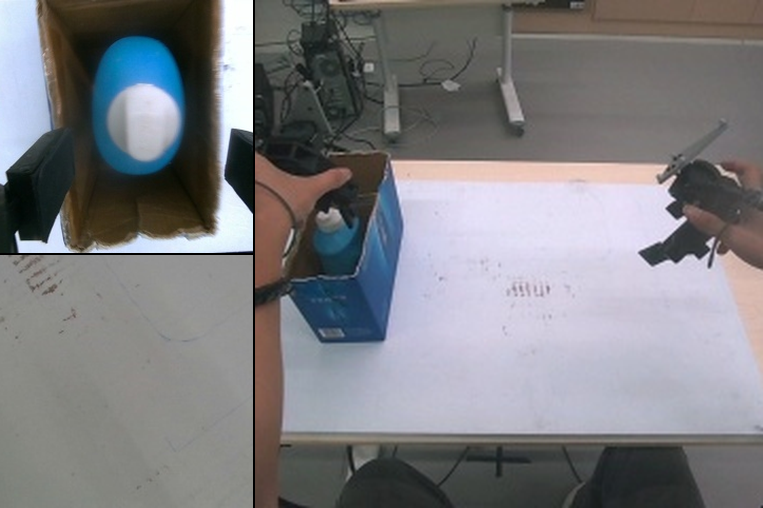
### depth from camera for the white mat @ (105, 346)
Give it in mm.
282

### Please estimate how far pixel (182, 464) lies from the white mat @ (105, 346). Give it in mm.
125

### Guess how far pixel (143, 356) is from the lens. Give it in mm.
287

